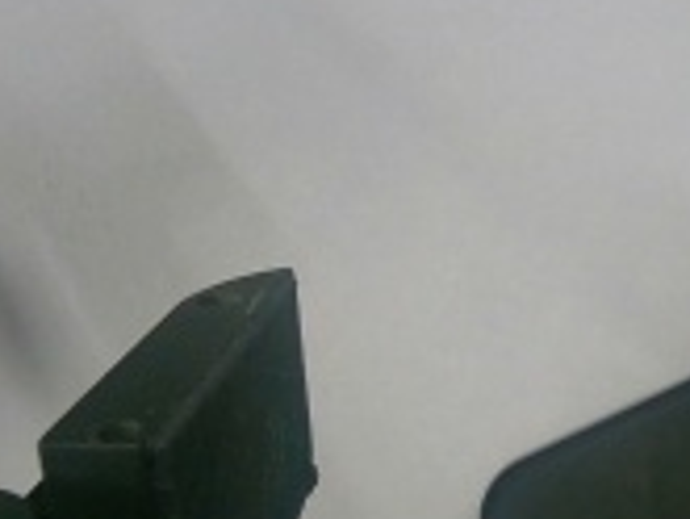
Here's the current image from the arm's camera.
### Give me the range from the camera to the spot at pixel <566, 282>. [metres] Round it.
0.20 metres

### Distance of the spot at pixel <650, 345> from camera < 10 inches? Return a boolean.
true

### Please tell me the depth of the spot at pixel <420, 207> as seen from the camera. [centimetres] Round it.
23 centimetres

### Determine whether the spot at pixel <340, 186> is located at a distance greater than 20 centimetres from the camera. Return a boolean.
true

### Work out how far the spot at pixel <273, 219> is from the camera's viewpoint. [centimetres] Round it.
25 centimetres

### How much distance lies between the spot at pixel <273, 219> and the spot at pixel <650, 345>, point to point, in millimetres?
111 millimetres

